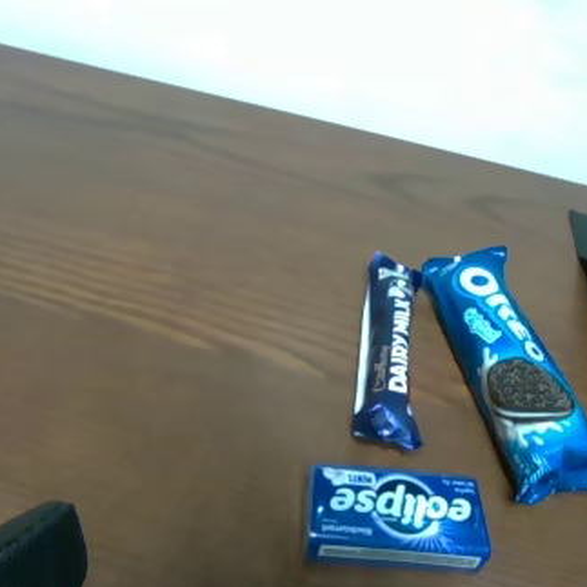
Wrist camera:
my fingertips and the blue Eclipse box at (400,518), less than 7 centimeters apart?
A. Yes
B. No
B
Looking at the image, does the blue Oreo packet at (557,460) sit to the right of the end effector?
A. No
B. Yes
B
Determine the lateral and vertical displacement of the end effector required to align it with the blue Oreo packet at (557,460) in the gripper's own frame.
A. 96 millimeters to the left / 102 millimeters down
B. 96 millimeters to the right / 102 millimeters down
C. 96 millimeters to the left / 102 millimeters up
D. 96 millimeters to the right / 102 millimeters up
B
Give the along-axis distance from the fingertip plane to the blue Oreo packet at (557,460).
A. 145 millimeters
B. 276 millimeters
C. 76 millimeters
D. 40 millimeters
A
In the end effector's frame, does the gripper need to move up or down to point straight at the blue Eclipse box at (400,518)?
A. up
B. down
B
